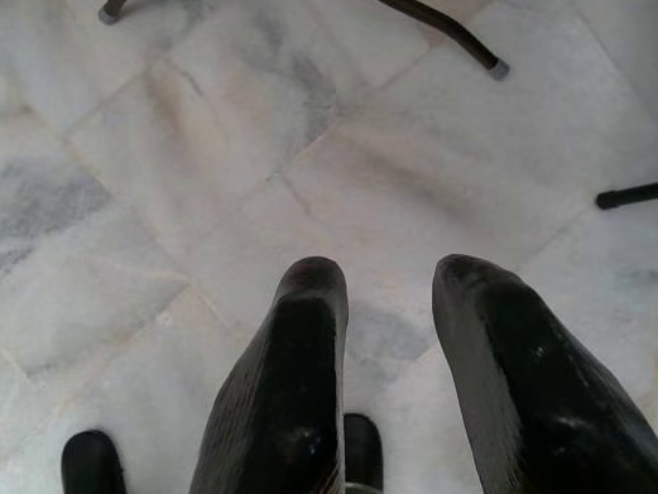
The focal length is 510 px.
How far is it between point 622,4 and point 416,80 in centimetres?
37.4

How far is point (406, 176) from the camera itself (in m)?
0.71

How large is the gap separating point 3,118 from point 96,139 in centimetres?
16.4

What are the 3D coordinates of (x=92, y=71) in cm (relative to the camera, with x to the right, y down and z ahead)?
(-37.4, -27.8, 79.5)

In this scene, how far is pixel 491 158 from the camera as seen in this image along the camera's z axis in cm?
71.1

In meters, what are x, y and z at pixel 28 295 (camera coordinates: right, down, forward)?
(-0.422, 0.067, 0.712)

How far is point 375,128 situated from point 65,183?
46.5cm

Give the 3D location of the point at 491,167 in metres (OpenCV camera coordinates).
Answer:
(0.228, -0.113, 0.708)

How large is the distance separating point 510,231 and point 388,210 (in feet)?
0.55

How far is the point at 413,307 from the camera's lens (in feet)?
2.21

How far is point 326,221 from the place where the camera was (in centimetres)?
70.6

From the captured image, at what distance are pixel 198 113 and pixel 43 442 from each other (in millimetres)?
497

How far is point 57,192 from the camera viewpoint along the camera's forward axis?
746 millimetres

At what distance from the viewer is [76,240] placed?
0.72 m

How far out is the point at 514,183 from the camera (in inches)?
27.59

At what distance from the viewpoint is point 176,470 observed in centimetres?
64.6

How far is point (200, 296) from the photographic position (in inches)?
27.27

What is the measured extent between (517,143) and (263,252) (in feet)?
1.28

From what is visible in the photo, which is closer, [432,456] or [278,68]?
[432,456]
